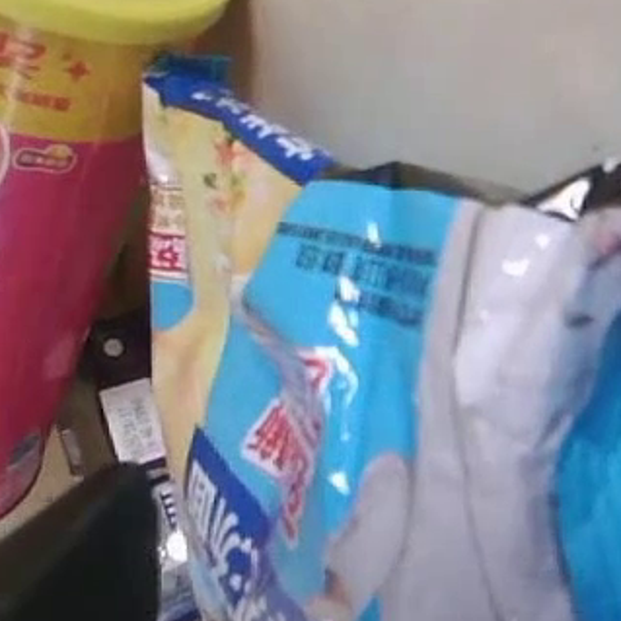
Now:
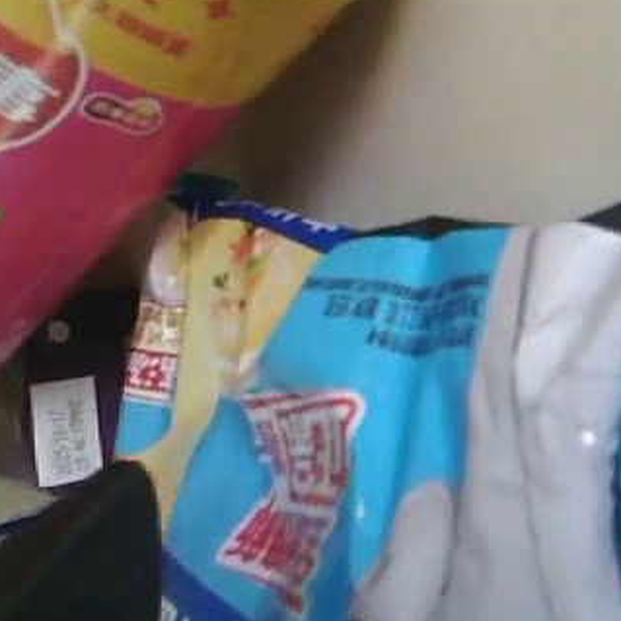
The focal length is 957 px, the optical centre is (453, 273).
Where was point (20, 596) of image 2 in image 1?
on the gripper
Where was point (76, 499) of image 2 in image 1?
on the gripper
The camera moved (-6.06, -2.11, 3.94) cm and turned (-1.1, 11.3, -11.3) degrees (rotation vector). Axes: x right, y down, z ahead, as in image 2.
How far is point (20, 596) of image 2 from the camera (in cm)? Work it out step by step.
Same point in image 1: it moves with the camera, so can't triangulate
Depth by eye: about 8.4 cm
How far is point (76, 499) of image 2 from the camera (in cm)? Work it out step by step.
Same point in image 1: it moves with the camera, so can't triangulate
Depth by eye: about 10.2 cm
